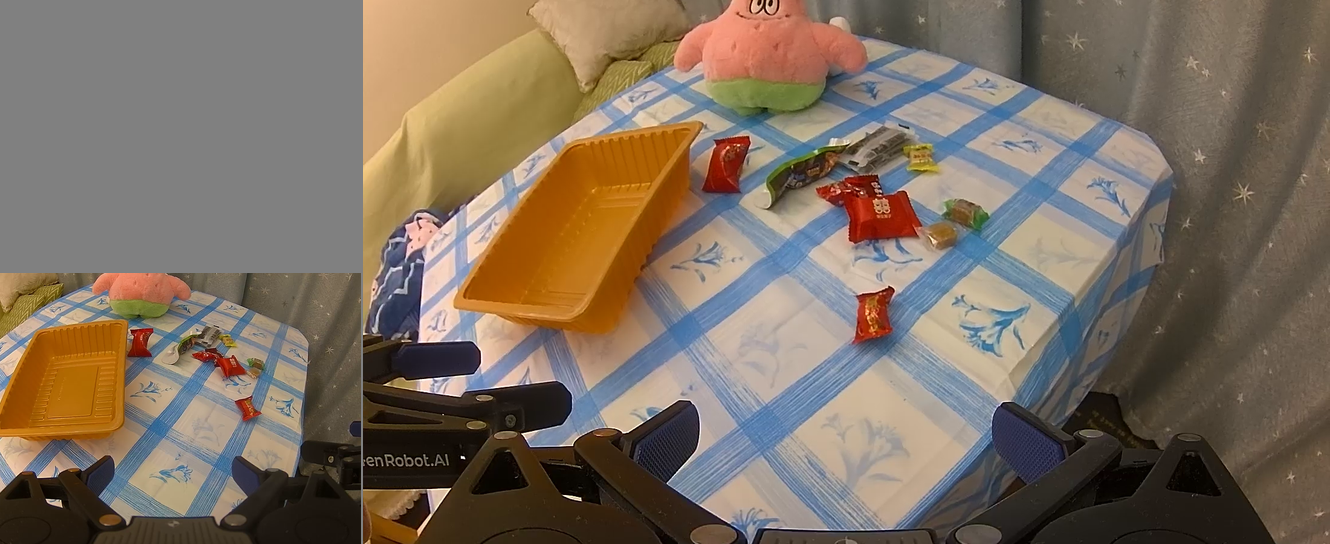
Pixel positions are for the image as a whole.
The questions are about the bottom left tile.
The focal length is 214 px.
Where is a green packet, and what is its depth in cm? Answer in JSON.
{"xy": [185, 344], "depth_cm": 42.9}
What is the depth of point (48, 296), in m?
0.882
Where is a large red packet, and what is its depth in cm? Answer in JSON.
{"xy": [231, 366], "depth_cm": 39.4}
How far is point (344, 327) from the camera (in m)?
0.536
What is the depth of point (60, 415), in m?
0.331
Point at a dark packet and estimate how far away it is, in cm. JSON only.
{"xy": [208, 336], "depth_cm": 46.1}
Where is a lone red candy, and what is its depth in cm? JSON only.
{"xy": [248, 407], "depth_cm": 34.7}
